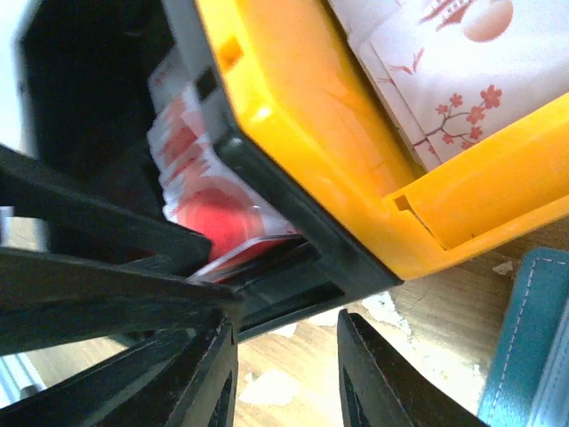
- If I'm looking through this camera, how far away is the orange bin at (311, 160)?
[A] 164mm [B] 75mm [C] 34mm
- B
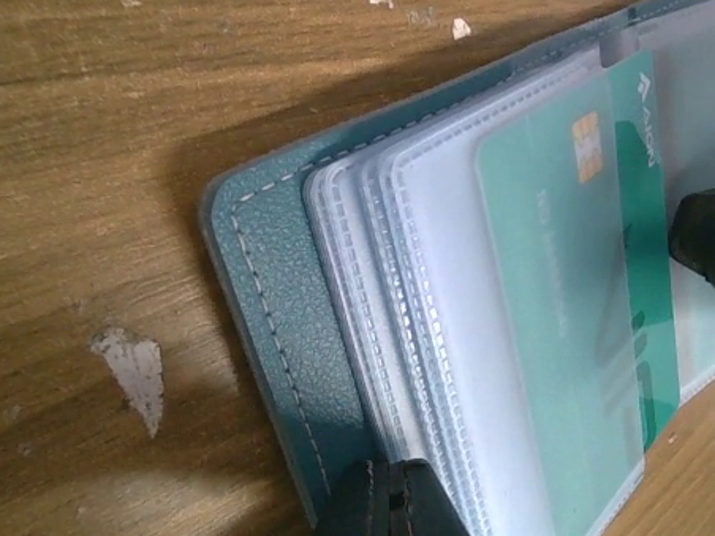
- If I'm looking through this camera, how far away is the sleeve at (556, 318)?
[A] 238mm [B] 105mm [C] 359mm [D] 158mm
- B
